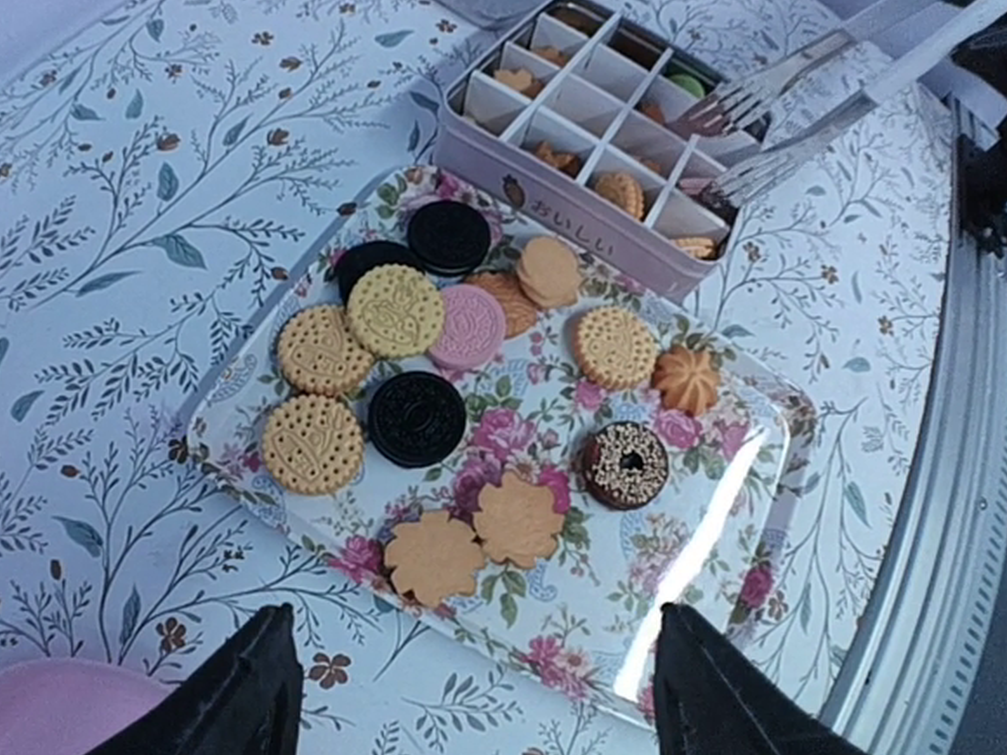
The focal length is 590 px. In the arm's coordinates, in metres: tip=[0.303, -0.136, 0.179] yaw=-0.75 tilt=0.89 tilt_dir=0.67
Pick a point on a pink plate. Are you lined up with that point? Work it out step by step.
Pink plate: at (42, 710)
Where the gripper would land if it went straight down: (412, 610)
Gap right in the picture: about -0.174 m
Gap up in the picture: about -0.070 m
Picture right, in the arm's axes = (cos(yaw), sin(yaw)) = (cos(-0.75), sin(-0.75)) = (0.732, -0.682)
Picture up, in the arm's axes = (-sin(yaw), cos(yaw)) = (0.682, 0.732)
Move = gap right * picture right + gap up * picture up = -0.174 * (0.732, -0.682) + (-0.070) * (0.682, 0.732) = (-0.175, 0.067) m
Goal = tip + move = (0.303, -0.136) + (-0.175, 0.067) = (0.128, -0.069) m
Length of the move = sqrt((-0.175)^2 + 0.067^2) = 0.187 m
Lined up (within 0.02 m)? 0.187 >= 0.02, so no
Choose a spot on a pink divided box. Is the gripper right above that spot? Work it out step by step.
Pink divided box: at (587, 113)
Where the gripper would land if it went straight down: (412, 610)
Gap right in the picture: about 0.096 m
Gap up in the picture: about 0.284 m
Picture right, in the arm's axes = (cos(yaw), sin(yaw)) = (cos(-0.75), sin(-0.75)) = (0.732, -0.682)
Picture up, in the arm's axes = (-sin(yaw), cos(yaw)) = (0.682, 0.732)
Move = gap right * picture right + gap up * picture up = 0.096 * (0.732, -0.682) + 0.284 * (0.682, 0.732) = (0.264, 0.142) m
Goal = tip + move = (0.303, -0.136) + (0.264, 0.142) = (0.567, 0.006) m
Length of the move = sqrt(0.264^2 + 0.142^2) = 0.300 m
Lined up (within 0.02 m)? 0.300 >= 0.02, so no
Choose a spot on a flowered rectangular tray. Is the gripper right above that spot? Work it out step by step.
Flowered rectangular tray: at (572, 620)
Where the gripper would land if it went straight down: (412, 610)
Gap right in the picture: about 0.077 m
Gap up in the picture: about -0.006 m
Picture right, in the arm's axes = (cos(yaw), sin(yaw)) = (cos(-0.75), sin(-0.75)) = (0.732, -0.682)
Picture up, in the arm's axes = (-sin(yaw), cos(yaw)) = (0.682, 0.732)
Move = gap right * picture right + gap up * picture up = 0.077 * (0.732, -0.682) + (-0.006) * (0.682, 0.732) = (0.052, -0.057) m
Goal = tip + move = (0.303, -0.136) + (0.052, -0.057) = (0.355, -0.193) m
Length of the move = sqrt(0.052^2 + (-0.057)^2) = 0.077 m
Lined up (within 0.02 m)? 0.077 >= 0.02, so no
